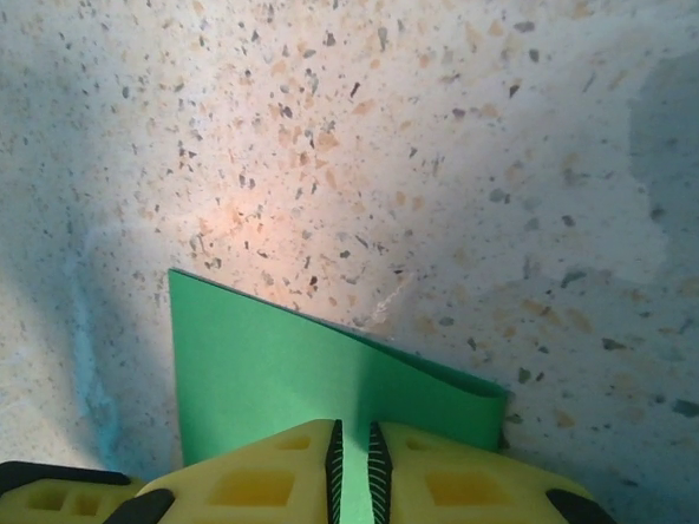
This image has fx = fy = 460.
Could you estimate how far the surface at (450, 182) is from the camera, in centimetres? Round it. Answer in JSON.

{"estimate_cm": 7}

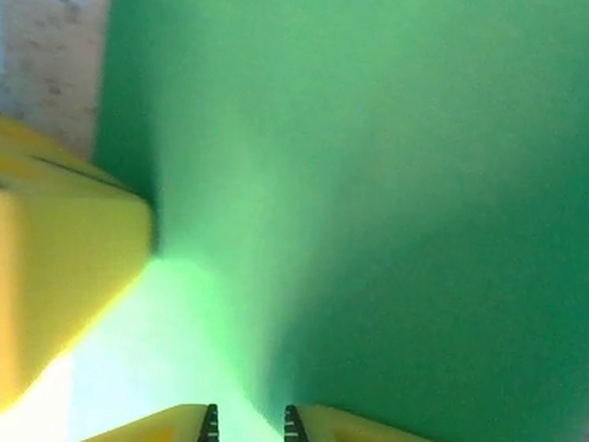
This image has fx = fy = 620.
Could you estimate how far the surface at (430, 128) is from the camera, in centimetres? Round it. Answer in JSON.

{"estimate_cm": 8}

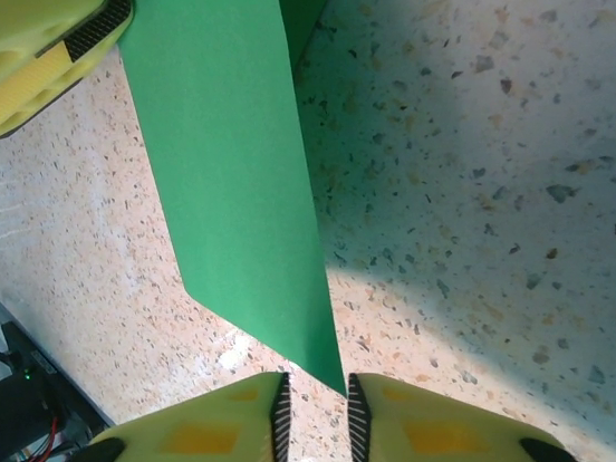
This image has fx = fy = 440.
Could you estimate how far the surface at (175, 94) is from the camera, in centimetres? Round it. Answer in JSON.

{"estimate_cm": 12}

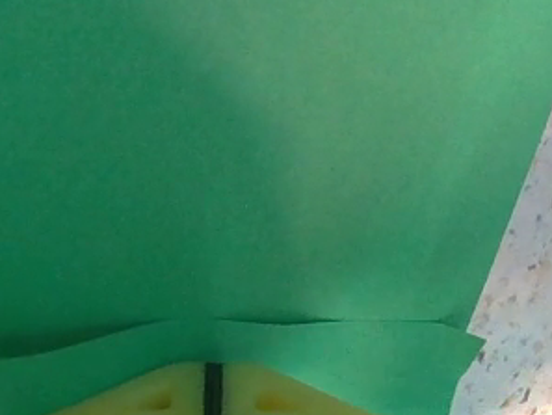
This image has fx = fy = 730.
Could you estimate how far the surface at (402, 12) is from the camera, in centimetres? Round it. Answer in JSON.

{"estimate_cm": 10}

